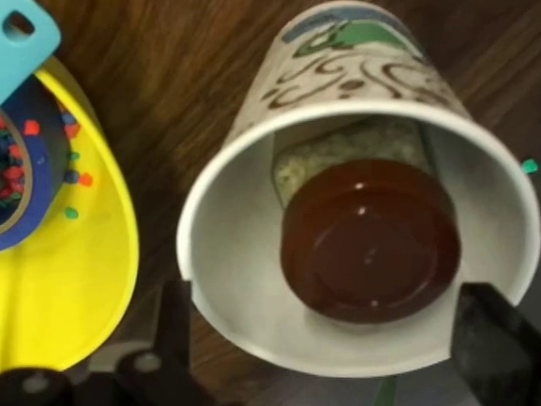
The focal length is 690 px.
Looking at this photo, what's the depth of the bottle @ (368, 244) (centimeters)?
~17.1 cm

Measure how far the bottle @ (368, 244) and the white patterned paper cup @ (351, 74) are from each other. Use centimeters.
~4.3 cm

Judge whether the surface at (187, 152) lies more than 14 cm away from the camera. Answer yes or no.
Yes

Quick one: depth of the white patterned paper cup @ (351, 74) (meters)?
~0.178 m

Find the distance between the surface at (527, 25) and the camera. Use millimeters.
~258 mm

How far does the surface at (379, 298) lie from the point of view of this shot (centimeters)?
~18.0 cm

